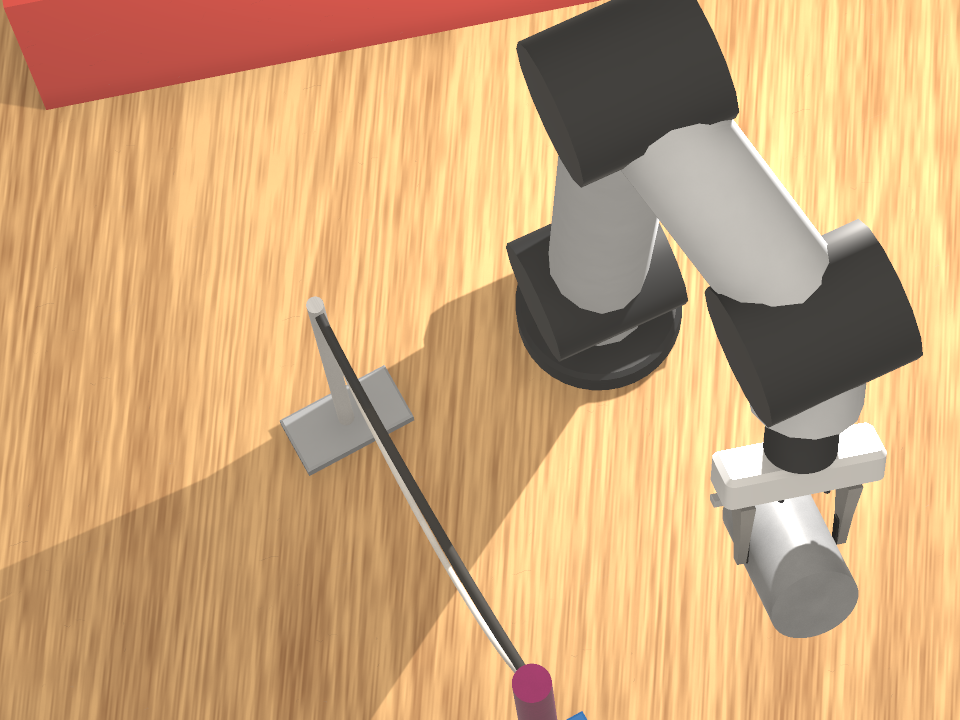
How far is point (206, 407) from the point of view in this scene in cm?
326.1

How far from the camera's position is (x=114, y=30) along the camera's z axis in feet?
10.57

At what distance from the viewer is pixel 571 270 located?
9.917ft

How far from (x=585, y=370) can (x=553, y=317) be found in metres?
0.11

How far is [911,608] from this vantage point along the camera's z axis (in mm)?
3180

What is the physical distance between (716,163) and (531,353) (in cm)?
67.8

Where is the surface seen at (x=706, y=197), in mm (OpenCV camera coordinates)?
(148, -106, 2592)

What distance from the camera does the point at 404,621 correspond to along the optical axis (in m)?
3.20

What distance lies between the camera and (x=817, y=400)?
265.1 centimetres

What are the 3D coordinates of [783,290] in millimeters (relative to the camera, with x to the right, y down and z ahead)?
(200, -46, 2620)

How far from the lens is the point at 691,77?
2.55 metres

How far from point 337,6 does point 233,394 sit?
32.9cm

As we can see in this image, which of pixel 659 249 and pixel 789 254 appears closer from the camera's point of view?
pixel 789 254

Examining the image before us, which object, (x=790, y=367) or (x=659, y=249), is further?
(x=659, y=249)

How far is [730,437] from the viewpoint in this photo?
3231 millimetres

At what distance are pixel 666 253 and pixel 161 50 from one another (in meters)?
0.47

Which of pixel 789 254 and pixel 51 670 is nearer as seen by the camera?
pixel 789 254
